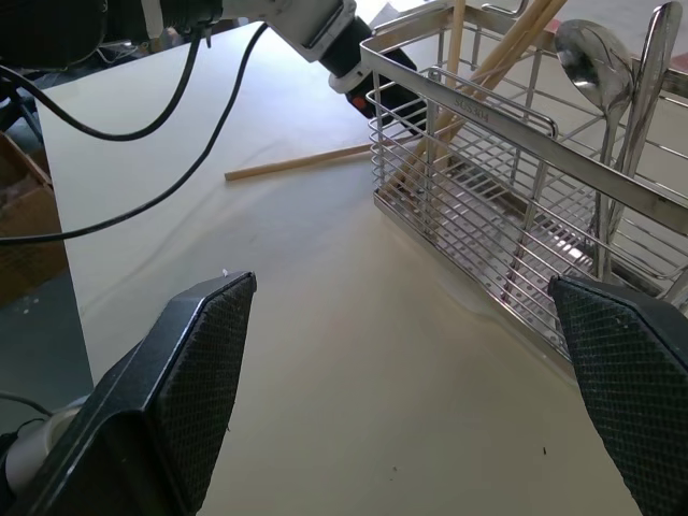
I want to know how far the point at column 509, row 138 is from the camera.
The range from the camera to the point at column 509, row 138 is 7.2 inches.

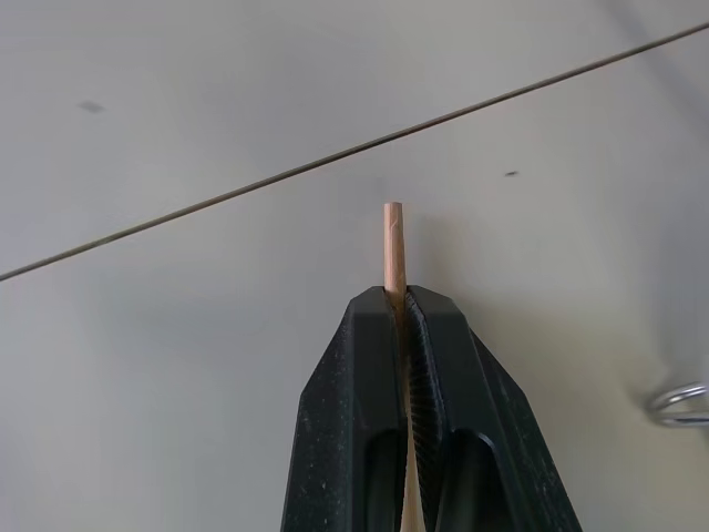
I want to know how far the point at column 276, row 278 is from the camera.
The range from the camera to the point at column 276, row 278 is 4.3 inches.

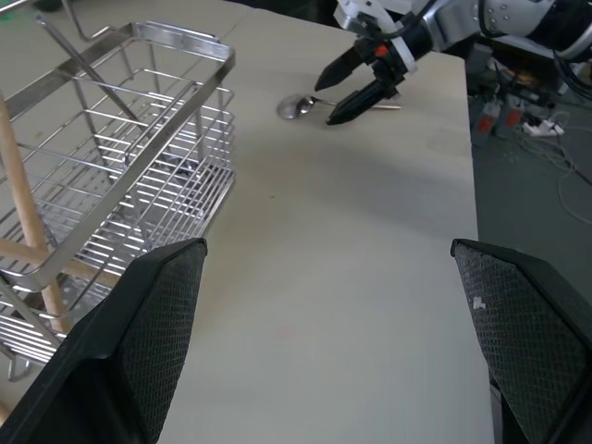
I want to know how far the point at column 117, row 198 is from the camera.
The range from the camera to the point at column 117, row 198 is 7.1 inches.

